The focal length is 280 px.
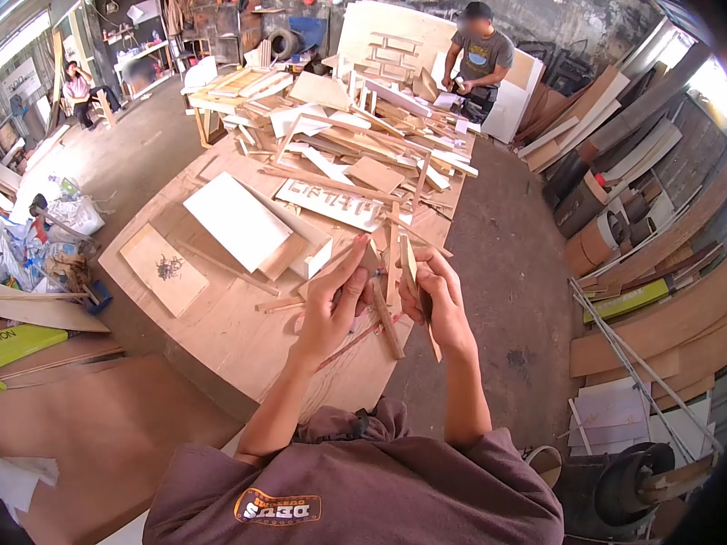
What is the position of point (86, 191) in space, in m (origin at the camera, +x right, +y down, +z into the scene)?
(-2.493, -0.721, 1.492)

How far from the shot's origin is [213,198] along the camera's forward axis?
2.768 feet

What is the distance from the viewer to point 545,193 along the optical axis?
2385 mm

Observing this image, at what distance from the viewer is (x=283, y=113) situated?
3.862 ft

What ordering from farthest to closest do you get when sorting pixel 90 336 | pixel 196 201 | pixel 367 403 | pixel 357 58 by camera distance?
pixel 357 58 → pixel 90 336 → pixel 196 201 → pixel 367 403

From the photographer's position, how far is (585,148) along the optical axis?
1.909 m

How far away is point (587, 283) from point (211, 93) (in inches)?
136.87

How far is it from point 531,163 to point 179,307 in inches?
134.48

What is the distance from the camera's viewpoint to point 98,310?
121.3cm

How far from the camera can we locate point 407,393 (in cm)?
143.2

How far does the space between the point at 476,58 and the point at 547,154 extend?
1.561 meters

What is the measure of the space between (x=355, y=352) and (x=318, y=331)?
1.712ft

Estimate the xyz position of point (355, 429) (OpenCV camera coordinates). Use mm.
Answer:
(-11, 314, 496)

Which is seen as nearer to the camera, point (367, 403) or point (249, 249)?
point (367, 403)

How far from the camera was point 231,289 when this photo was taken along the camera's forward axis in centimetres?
83.1

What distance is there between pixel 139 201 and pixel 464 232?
2.717 metres

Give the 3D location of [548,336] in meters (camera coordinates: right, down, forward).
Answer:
(1.388, 0.483, 1.709)

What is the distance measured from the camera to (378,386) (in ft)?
2.516

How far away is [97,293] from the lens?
1212mm

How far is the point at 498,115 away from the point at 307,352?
3590 millimetres

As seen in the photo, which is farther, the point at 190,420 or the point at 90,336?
the point at 90,336

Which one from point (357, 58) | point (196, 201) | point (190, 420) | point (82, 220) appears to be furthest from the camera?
point (357, 58)

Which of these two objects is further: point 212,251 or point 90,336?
point 90,336
